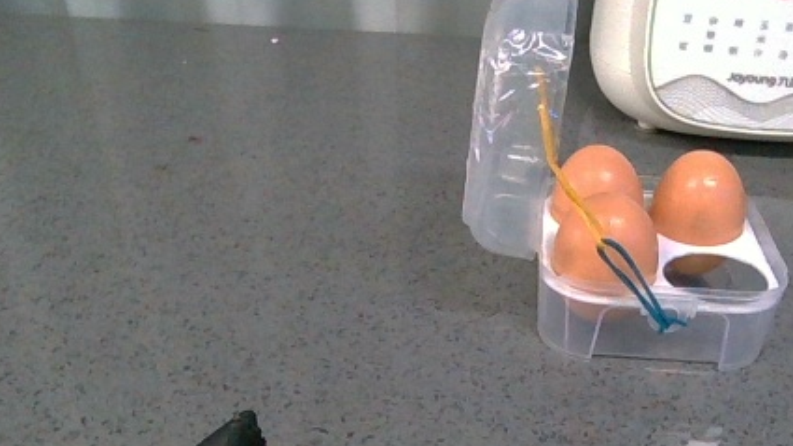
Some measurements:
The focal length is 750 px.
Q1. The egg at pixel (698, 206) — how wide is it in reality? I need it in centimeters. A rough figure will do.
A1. Around 4 cm across.

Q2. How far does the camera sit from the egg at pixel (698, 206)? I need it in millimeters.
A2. Around 322 mm.

